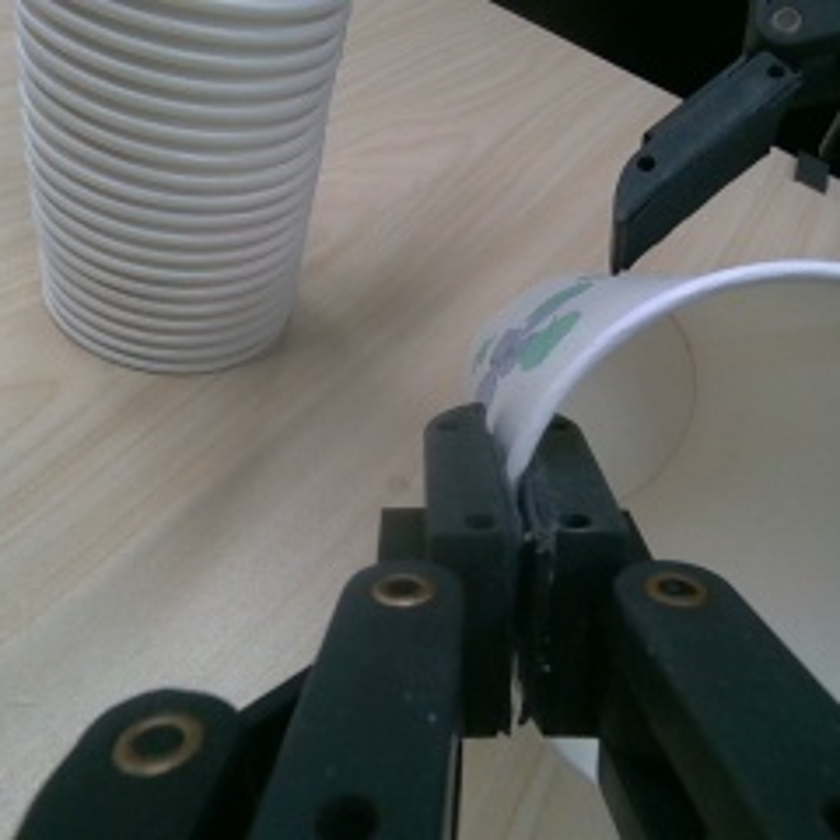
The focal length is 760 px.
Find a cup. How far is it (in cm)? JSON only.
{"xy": [173, 89], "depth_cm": 15.4}
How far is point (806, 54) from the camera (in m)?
0.134
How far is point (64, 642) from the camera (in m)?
0.157
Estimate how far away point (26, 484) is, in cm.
17.7
